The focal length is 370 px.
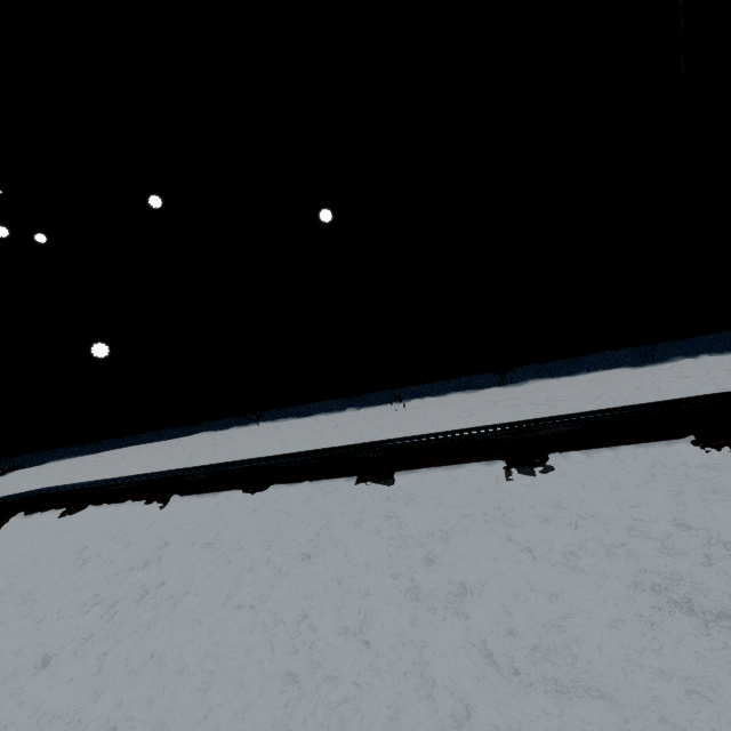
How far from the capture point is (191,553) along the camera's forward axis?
2.19 metres

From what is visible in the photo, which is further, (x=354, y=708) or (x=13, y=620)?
(x=13, y=620)

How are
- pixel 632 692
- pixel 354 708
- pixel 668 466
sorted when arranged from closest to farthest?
pixel 632 692, pixel 354 708, pixel 668 466

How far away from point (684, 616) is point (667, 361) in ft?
8.28

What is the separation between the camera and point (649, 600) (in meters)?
1.29

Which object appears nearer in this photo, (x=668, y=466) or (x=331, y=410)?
(x=668, y=466)

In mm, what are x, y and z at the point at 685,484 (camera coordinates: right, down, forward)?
(1507, 561, 1719)

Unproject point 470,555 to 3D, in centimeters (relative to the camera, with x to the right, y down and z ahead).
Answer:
(48, 87, 168)

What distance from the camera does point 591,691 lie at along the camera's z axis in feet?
3.54

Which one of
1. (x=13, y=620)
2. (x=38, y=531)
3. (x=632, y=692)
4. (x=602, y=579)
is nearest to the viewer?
(x=632, y=692)

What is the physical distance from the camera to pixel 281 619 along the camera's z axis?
1.60 metres

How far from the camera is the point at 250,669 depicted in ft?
4.68

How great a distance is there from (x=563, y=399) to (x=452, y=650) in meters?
2.01

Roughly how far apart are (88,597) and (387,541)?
1754mm

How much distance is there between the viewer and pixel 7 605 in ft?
7.15

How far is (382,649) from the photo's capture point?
1.37 metres

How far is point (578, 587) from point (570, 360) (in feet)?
9.06

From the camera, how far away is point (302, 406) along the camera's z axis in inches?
183

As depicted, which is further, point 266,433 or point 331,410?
point 331,410

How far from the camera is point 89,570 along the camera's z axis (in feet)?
7.52

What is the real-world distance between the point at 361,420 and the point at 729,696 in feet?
8.66

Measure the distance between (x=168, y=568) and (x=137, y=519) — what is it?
0.83 m

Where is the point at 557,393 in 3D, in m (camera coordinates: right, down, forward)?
(1.50, 0.22, 2.86)
